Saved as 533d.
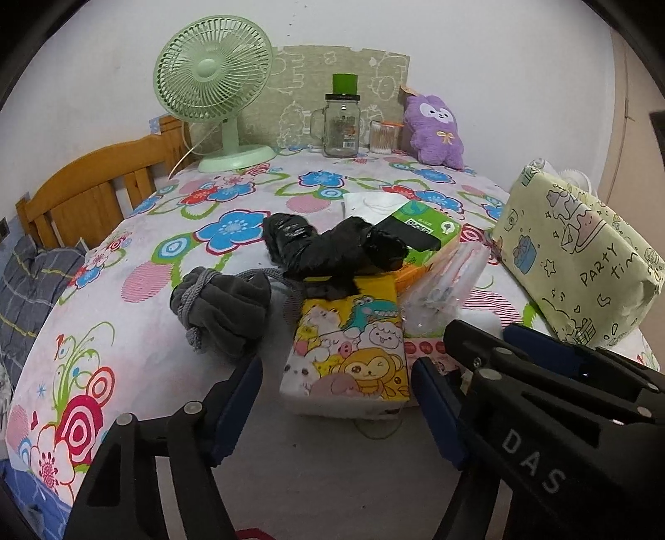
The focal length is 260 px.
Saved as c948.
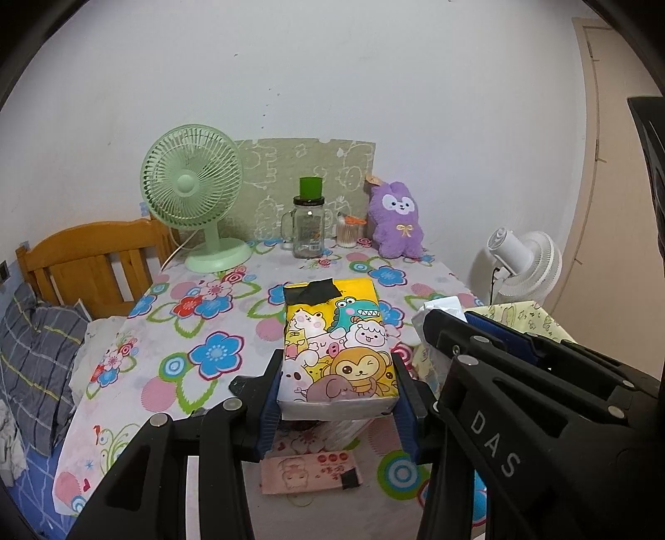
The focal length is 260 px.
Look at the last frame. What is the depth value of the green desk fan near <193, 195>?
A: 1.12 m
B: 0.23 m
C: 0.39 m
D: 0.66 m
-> C
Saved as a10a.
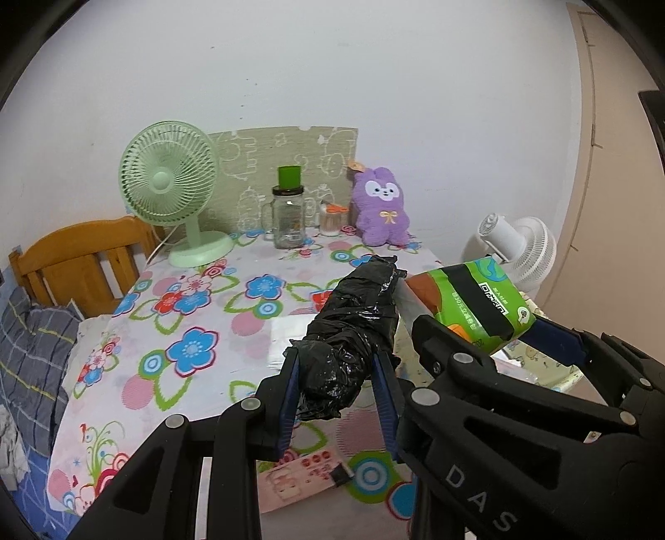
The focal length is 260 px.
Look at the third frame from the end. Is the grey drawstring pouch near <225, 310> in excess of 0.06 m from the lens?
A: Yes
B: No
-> A
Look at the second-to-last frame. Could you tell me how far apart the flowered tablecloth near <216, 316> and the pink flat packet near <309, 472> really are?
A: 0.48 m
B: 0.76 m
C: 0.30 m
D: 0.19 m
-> C
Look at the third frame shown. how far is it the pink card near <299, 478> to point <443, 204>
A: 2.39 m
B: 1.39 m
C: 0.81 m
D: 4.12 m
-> C
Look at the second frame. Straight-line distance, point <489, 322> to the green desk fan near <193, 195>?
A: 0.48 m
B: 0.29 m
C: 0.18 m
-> A
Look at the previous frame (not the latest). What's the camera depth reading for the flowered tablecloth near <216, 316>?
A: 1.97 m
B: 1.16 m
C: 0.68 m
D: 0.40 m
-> D
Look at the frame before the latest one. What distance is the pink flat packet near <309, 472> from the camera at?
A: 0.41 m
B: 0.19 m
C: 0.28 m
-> B
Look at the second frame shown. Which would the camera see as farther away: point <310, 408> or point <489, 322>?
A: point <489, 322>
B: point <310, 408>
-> A
